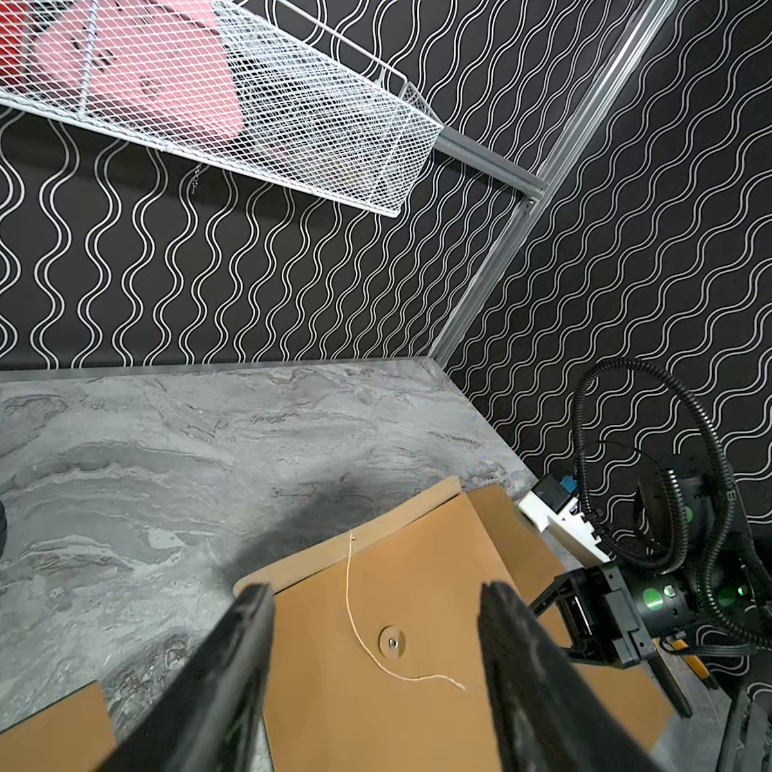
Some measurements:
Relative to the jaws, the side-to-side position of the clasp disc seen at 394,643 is 11 mm right.
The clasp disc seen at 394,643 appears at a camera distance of 387 mm.
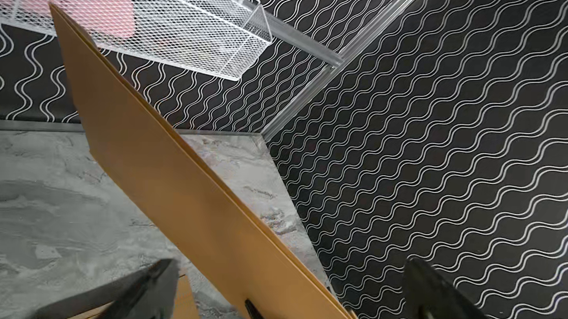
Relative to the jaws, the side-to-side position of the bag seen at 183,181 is 82 mm left.
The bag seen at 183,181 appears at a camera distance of 197 mm.
